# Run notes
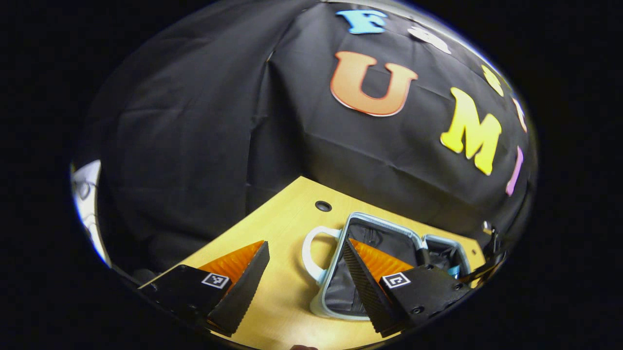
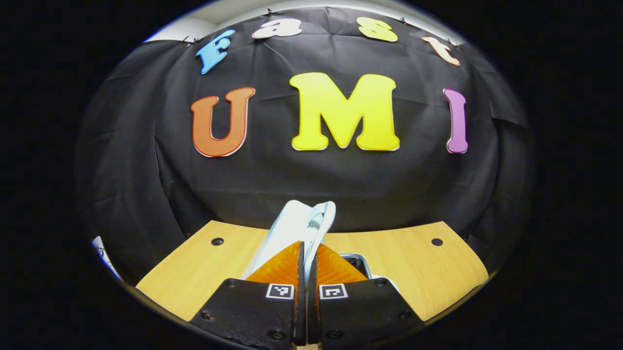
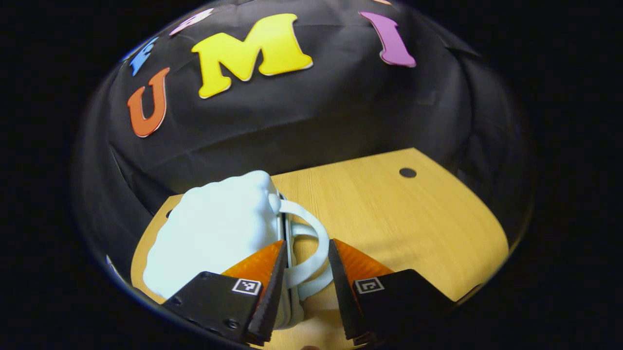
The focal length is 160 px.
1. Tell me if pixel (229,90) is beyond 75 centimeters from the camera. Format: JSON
{"estimate": false}
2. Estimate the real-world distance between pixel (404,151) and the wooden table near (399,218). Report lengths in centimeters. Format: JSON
{"estimate_cm": 31.8}
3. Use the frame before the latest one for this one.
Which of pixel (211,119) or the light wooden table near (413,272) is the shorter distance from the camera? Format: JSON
{"estimate": "light wooden table near (413,272)"}
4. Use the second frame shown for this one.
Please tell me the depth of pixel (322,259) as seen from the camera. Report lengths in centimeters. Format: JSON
{"estimate_cm": 10.3}
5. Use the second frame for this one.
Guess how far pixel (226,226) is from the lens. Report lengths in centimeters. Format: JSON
{"estimate_cm": 54.0}
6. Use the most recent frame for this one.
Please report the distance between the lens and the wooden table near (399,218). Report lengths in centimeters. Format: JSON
{"estimate_cm": 26.3}
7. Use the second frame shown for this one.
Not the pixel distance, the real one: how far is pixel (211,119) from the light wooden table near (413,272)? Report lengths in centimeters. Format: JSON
{"estimate_cm": 87.8}
